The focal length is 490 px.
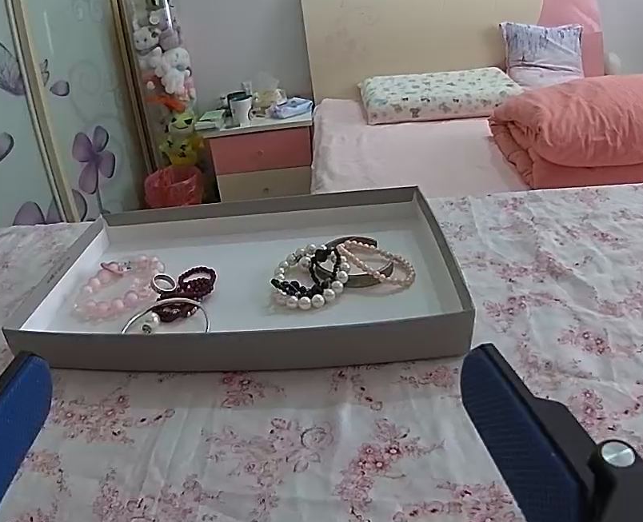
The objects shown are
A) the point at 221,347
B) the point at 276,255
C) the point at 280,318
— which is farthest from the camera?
the point at 276,255

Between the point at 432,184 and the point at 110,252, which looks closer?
the point at 110,252

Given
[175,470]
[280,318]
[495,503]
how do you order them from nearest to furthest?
[495,503]
[175,470]
[280,318]

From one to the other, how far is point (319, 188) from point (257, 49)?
1.122 meters

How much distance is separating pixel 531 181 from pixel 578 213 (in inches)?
34.04

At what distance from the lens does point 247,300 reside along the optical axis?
386 mm

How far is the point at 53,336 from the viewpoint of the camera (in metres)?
0.300

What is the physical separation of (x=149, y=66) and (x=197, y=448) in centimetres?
214.4

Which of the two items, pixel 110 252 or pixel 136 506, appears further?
pixel 110 252

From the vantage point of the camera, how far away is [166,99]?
2102 millimetres

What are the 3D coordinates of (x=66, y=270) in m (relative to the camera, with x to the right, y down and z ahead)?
(-0.230, 0.013, 0.407)

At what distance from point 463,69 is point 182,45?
1327 millimetres

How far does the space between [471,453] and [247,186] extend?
6.539 feet

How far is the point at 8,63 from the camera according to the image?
1.280m

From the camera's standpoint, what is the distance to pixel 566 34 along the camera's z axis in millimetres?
1950

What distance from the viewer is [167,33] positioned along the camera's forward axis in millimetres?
1952

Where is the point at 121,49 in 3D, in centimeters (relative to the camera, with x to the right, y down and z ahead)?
(-95.8, -102.2, 210.2)

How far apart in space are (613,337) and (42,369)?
0.331m

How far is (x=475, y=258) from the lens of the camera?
410mm

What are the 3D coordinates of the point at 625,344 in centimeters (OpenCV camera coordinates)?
(20.9, 6.1, 28.9)

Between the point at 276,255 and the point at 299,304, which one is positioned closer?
the point at 299,304

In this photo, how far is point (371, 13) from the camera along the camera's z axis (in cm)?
203.0

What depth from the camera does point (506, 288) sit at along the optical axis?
1.205 feet
